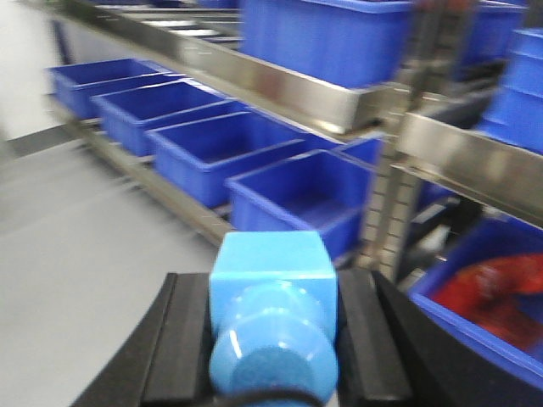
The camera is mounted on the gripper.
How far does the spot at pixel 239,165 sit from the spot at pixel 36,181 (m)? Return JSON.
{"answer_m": 1.4}
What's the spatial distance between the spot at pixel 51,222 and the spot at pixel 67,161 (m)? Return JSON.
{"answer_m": 0.6}
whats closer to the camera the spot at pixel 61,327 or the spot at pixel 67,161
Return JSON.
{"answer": "spot at pixel 61,327"}
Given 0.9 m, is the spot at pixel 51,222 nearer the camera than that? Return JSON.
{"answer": false}
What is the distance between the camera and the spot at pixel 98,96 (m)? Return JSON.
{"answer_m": 2.0}
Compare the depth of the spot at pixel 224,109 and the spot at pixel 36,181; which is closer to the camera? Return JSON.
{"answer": "spot at pixel 224,109"}
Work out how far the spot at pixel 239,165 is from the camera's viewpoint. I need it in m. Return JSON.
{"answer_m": 1.4}
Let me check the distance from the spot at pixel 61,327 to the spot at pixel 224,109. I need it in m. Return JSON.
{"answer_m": 1.0}
